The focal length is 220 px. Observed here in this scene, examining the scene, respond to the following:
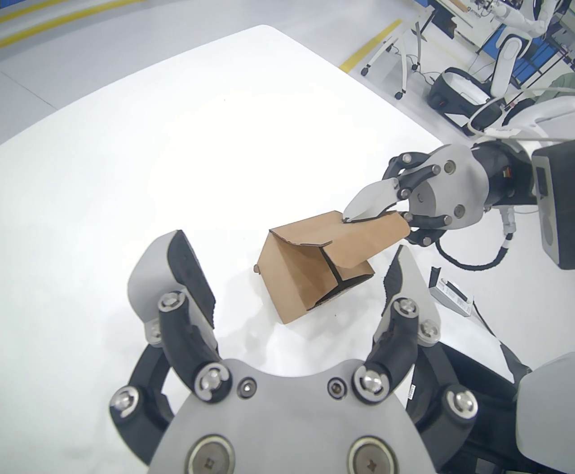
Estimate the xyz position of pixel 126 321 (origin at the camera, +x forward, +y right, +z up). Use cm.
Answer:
(19.9, -16.2, -8.2)

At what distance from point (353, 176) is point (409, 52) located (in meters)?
3.19

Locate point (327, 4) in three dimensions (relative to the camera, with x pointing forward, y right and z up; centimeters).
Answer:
(250.9, 42.4, 294.5)

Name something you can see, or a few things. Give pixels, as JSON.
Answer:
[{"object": "carton", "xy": [305, 269]}]

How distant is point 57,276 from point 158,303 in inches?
8.83

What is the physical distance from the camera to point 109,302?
0.658 ft

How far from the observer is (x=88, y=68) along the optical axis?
3.487ft

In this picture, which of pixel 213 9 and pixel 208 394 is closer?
pixel 208 394

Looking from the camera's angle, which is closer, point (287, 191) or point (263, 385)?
point (263, 385)

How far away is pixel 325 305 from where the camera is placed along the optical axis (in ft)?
0.89

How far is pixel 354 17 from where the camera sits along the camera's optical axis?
256.8cm

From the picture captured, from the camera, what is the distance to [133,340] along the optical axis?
0.20 meters

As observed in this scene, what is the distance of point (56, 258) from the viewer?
0.20 metres

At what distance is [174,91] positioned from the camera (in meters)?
0.34

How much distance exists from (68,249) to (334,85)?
1.913 ft

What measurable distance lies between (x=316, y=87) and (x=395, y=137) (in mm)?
215

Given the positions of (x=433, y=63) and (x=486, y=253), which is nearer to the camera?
(x=486, y=253)

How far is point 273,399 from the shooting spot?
0.176 feet
